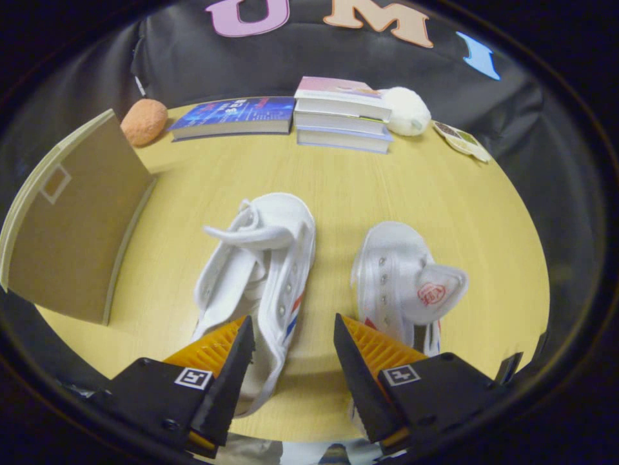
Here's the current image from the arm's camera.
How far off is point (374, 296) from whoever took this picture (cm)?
Approximately 17.0 cm.

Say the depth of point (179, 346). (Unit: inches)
Somewhere near 6.1 in.

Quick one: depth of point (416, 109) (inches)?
It's 12.3 in away.

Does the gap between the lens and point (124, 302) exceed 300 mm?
No.

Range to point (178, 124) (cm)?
About 33.6 cm from the camera.

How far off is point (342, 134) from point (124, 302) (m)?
Around 0.426 m.

